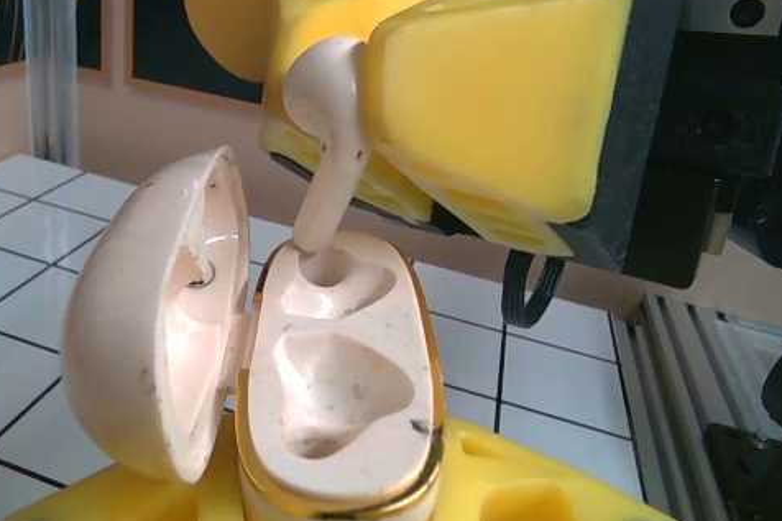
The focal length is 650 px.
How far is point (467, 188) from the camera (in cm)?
9.0
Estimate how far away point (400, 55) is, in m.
0.082
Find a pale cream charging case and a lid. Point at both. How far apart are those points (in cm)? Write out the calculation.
Pale cream charging case: pixel (329, 367), depth ≈ 7.8 cm
Lid: pixel (153, 342), depth ≈ 5.9 cm
Difference across the image ≈ 1.8 cm
Depth difference = 7.8 - 5.9 = 1.9 cm
Distance = √(difference across the image² + depth difference²) = √(1.8² + 1.9²) = 2.6 cm
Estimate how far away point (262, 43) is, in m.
0.722
